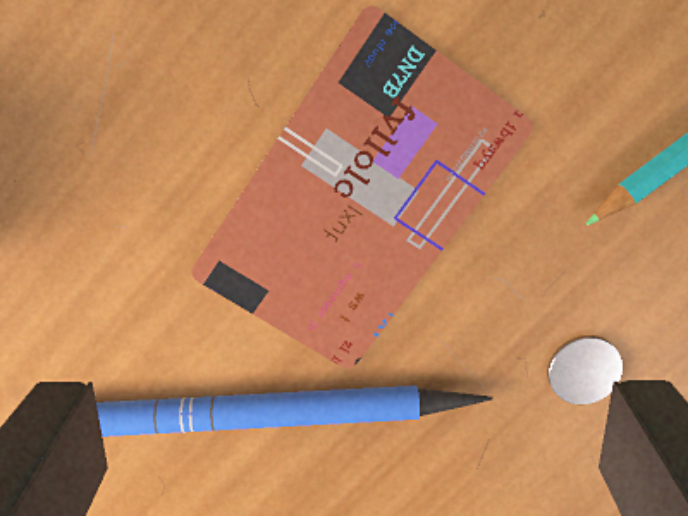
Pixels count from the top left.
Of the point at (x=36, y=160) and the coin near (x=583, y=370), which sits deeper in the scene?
the coin near (x=583, y=370)
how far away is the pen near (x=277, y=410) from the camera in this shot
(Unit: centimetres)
19.0 cm
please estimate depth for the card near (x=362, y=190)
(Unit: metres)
0.179 m
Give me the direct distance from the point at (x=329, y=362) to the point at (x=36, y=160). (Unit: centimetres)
9.6 cm
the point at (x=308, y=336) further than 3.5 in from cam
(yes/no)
yes
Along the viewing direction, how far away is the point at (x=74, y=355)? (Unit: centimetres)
19.1 cm
